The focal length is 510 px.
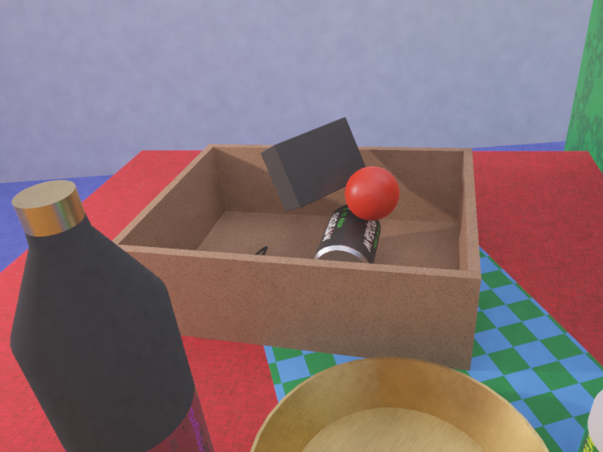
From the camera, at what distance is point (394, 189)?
626mm

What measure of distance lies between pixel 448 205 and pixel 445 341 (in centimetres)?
28.9

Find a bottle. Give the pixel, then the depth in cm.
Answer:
[99,336], 25.9 cm

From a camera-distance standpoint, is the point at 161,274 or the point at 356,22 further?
the point at 356,22

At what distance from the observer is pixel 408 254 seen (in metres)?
0.705

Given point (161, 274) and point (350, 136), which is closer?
point (161, 274)

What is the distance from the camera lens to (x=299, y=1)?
269.5cm

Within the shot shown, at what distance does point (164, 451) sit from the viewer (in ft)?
1.017

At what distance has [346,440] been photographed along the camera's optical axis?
464mm

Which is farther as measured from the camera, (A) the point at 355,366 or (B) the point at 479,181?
(B) the point at 479,181

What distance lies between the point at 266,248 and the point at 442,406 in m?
0.352

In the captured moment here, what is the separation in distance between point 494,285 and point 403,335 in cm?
18.4

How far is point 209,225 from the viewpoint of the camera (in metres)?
0.803

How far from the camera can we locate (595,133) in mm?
1714

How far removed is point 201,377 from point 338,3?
8.387 feet

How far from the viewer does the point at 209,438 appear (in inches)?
14.41

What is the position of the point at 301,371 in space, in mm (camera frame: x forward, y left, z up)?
(544, 0, -157)

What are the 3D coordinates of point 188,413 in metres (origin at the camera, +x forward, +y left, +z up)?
(0.324, 0.072, -0.120)

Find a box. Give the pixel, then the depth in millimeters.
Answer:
(313, 163), 648 millimeters
